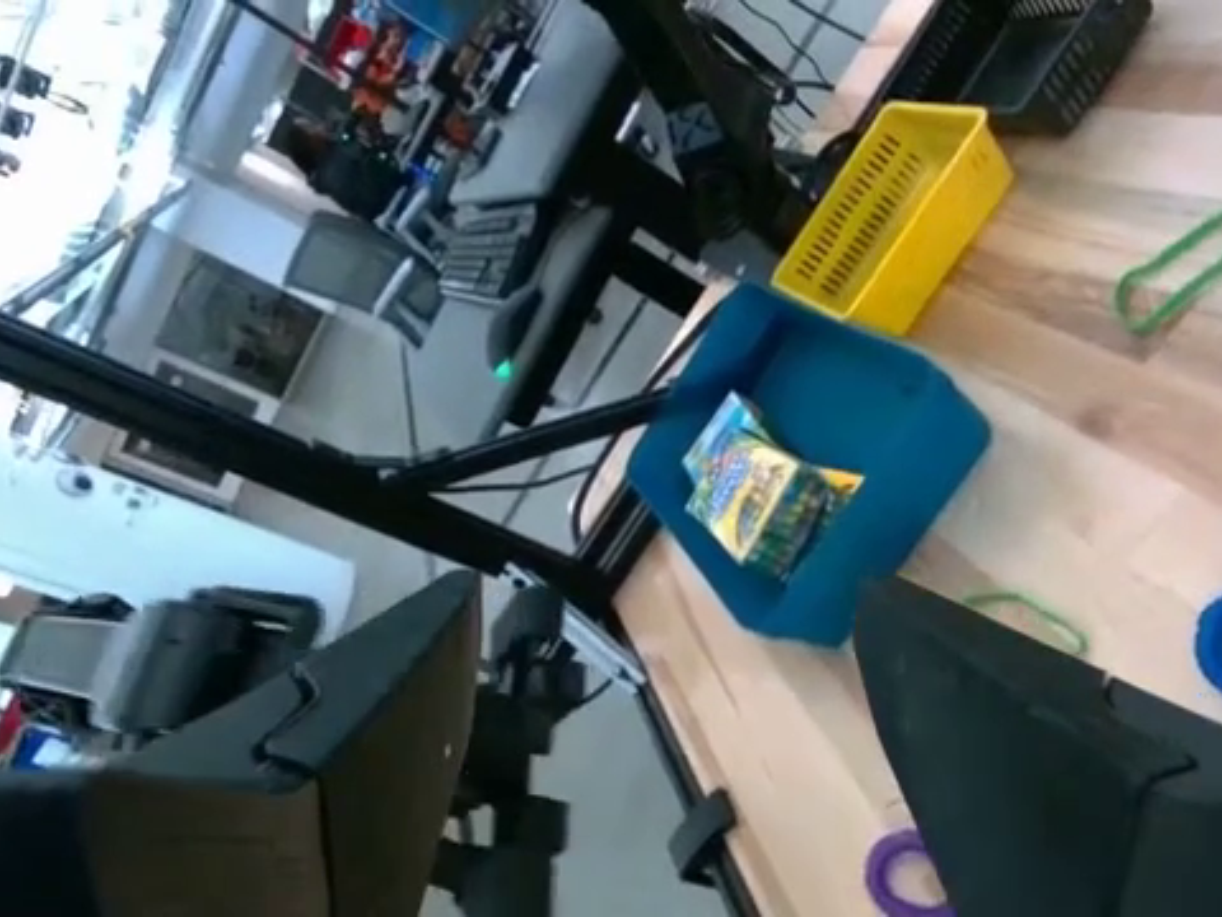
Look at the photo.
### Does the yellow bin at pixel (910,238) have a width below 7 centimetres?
nope

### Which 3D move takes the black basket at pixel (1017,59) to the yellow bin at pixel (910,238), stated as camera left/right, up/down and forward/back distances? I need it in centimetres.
9.6 centimetres left, 14.1 centimetres down, 5.0 centimetres back

